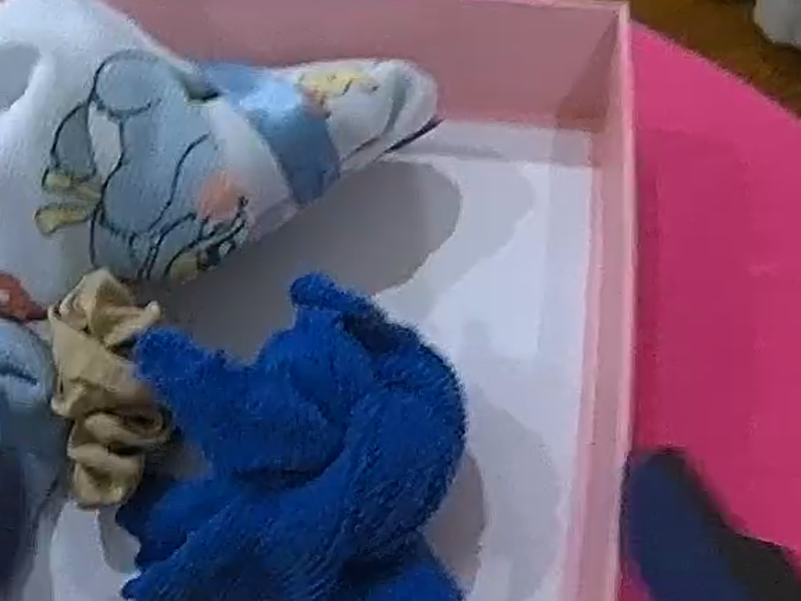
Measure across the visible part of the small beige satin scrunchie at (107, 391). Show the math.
Actual span ~ 5.3 cm
Opposite edges: (96, 271), (124, 503)
Span in the image = sqrt((124 - 96)**2 + (503 - 271)**2) = 234 px
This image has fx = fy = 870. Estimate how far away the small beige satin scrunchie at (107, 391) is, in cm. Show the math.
Distance = focal length * actual span / span in the image = 870 * 5.3 / 234 = 19.7 cm
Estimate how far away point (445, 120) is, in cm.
25.9
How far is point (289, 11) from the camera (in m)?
0.24
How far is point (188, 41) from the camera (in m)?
0.26
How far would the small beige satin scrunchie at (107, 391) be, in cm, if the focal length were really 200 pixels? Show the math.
Distance = focal length * actual span / span in the image = 200 * 5.3 / 234 = 4.5 cm
